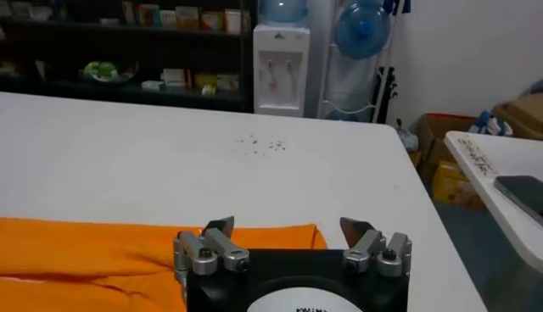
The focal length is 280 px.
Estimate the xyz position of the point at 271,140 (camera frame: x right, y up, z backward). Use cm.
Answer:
(-0.6, 3.8, -63.4)

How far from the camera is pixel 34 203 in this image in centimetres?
44.3

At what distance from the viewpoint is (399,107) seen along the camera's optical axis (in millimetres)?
1938

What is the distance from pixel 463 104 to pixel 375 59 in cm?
69.6

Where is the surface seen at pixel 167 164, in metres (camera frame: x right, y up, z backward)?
(-0.210, -0.015, -0.542)

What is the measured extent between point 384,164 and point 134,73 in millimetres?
1901

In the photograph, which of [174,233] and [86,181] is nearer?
[174,233]

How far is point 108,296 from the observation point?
1.033 feet

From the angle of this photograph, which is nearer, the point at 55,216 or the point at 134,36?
the point at 55,216

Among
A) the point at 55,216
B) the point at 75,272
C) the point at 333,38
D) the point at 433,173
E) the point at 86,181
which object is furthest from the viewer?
the point at 433,173

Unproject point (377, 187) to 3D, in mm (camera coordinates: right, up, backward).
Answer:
(183, -55, -495)

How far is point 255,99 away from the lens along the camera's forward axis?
163.0 cm

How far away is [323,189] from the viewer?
49.0 cm

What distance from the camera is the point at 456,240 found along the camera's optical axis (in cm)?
138.9

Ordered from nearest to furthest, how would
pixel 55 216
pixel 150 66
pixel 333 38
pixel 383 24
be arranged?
pixel 55 216, pixel 383 24, pixel 333 38, pixel 150 66

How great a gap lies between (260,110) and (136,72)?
976 mm

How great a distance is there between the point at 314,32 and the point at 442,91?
3.090ft

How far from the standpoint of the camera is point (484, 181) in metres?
0.451

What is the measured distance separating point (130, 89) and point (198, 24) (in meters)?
0.619

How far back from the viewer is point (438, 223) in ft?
1.392

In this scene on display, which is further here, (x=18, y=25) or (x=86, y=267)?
(x=18, y=25)

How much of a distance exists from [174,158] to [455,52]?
73.81 inches

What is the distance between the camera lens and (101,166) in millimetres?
531
